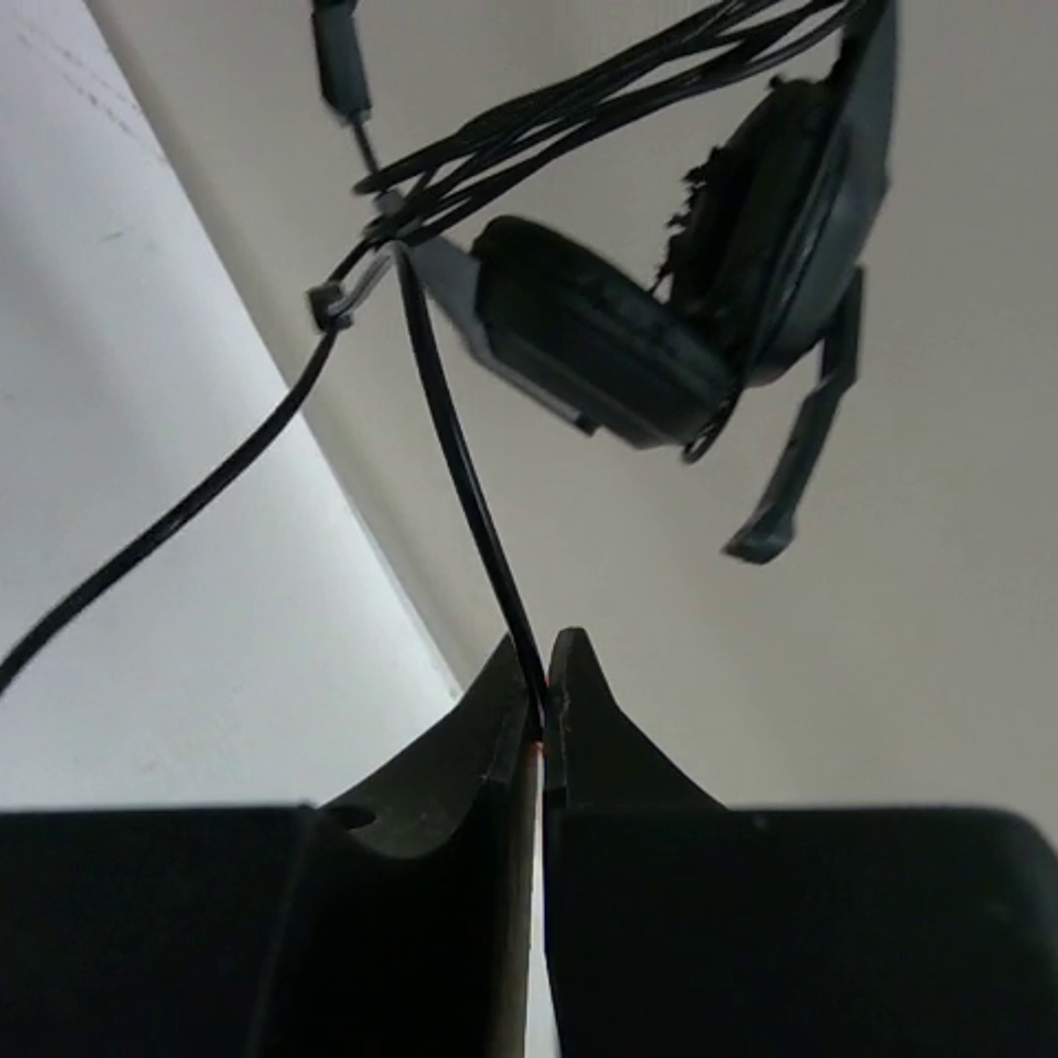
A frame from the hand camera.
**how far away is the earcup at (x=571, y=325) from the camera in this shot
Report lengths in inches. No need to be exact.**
Around 9 inches.

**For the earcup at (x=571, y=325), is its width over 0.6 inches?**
Yes.

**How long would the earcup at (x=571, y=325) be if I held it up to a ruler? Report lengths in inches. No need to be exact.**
3 inches.

